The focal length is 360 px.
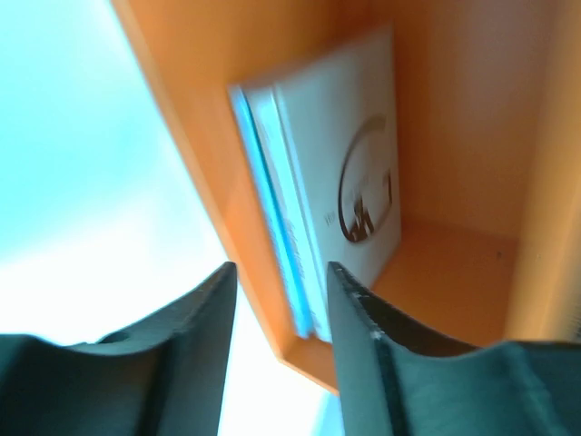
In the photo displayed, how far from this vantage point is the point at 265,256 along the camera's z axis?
0.862 feet

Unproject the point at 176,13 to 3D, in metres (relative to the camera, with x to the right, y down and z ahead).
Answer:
(-0.054, -0.099, 0.168)

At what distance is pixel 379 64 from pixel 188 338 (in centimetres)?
25.6

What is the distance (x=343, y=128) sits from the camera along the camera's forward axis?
0.806 ft

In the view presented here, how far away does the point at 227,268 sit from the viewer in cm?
13.2

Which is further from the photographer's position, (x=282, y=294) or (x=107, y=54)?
(x=282, y=294)

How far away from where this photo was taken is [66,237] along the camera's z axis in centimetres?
16.4

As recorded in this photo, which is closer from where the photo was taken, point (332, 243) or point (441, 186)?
point (332, 243)

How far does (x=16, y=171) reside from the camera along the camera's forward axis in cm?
14.3

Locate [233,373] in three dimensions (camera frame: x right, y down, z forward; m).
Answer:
(-0.046, 0.125, 0.290)

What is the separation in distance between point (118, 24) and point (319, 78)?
0.110 metres

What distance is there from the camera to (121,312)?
0.196m

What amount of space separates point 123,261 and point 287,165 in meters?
0.106

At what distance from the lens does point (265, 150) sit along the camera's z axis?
214mm

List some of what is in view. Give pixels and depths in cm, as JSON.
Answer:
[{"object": "pale book", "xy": [364, 136], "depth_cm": 27.1}, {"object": "light blue book", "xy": [272, 182], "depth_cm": 22.6}]

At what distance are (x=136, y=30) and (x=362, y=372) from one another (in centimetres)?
16.7

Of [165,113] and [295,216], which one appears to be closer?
[165,113]

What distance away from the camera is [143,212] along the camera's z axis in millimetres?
193
